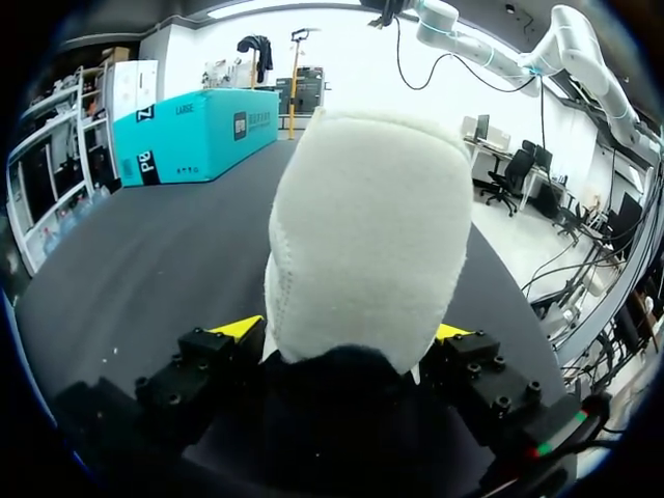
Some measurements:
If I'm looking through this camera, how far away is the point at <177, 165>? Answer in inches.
11.1
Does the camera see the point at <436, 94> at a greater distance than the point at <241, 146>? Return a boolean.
True
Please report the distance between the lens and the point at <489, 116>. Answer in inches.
77.8
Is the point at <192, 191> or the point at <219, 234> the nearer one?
point at <219, 234>
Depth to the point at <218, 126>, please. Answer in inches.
11.2
